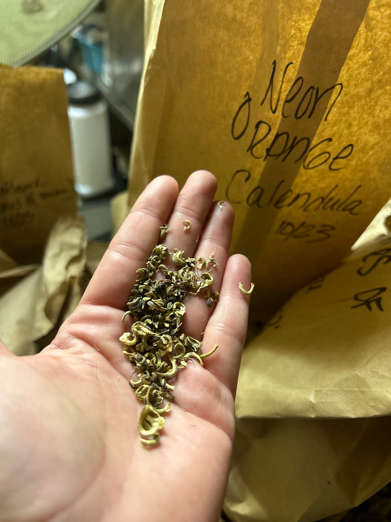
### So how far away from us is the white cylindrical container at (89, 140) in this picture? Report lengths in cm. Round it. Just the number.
79

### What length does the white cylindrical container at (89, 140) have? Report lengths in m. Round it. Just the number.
0.19

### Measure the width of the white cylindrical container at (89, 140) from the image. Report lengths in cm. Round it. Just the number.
6

